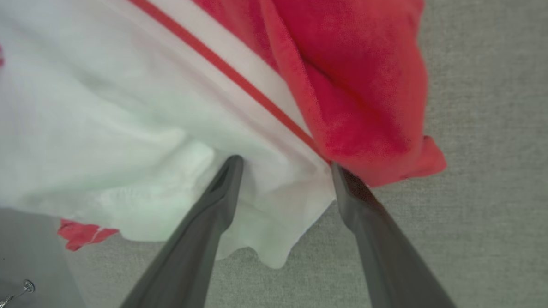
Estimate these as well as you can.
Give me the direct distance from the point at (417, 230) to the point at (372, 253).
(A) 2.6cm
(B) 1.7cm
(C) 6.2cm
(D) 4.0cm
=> C
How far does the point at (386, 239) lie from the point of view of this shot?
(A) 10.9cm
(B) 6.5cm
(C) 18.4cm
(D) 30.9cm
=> B
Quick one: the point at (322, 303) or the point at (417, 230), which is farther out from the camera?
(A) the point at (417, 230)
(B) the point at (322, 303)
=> B
